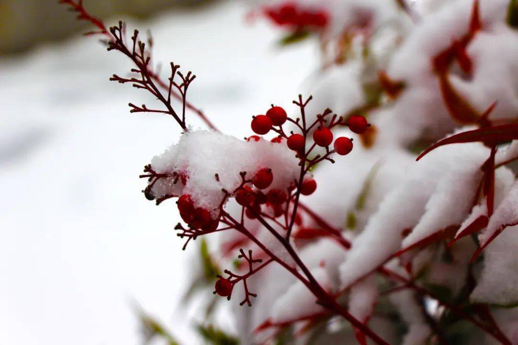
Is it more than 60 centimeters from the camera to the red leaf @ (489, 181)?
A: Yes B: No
B
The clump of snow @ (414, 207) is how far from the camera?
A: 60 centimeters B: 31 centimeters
B
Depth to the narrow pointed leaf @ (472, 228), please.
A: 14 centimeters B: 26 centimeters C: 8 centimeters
B
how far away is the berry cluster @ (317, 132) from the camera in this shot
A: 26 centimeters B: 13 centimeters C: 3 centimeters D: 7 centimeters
A
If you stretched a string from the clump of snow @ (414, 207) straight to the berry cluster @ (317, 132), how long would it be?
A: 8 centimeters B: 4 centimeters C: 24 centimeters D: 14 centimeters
A
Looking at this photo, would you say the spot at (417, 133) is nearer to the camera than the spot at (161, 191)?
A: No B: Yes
A
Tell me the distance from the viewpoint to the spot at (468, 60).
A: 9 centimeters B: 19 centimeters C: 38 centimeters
C
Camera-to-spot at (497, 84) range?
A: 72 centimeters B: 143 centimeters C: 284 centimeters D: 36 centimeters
D
